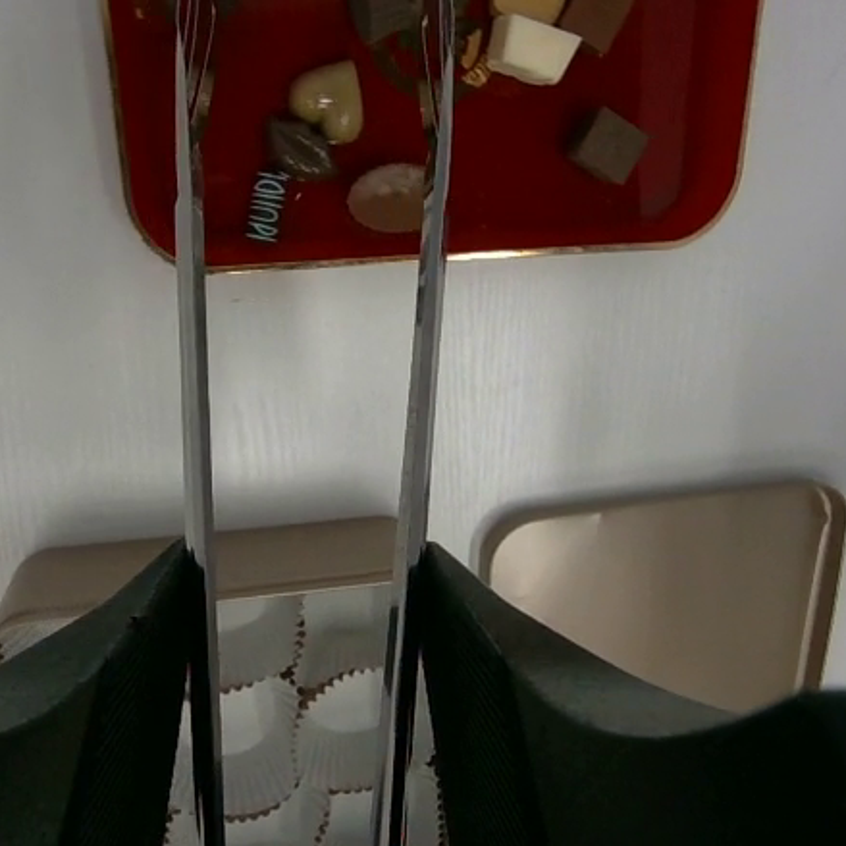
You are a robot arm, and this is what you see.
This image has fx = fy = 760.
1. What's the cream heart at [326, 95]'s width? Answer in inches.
Approximately 1.0 inches.
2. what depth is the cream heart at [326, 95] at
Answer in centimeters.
Its depth is about 27.4 centimeters.
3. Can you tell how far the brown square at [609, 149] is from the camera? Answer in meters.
Its depth is about 0.288 meters.
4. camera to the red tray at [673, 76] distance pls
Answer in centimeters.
The camera is 30.1 centimeters from the red tray at [673, 76].
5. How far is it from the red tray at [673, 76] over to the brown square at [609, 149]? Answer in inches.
About 1.9 inches apart.
